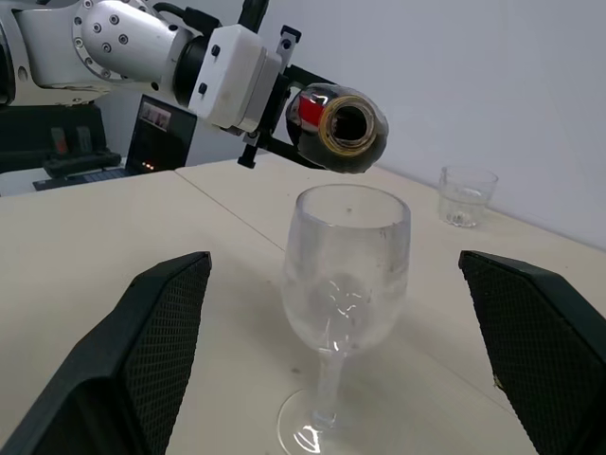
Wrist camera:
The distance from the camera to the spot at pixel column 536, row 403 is 7.1 centimetres.
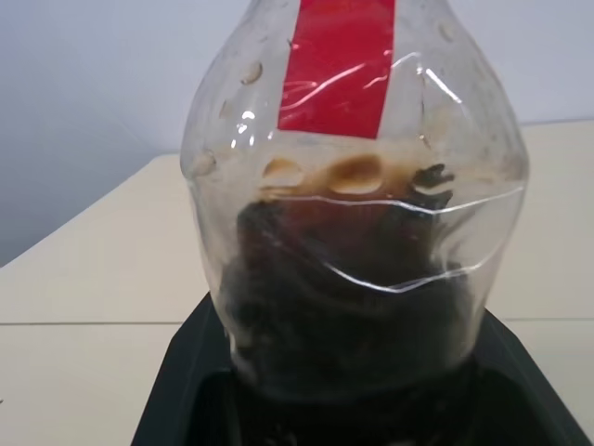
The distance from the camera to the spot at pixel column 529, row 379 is 7.0 centimetres.
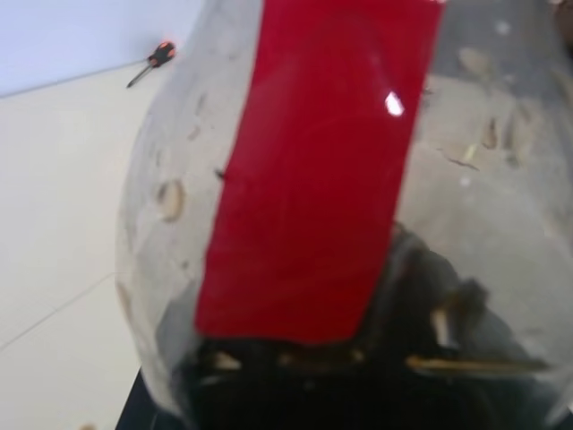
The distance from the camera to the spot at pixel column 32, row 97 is 44.6 centimetres.
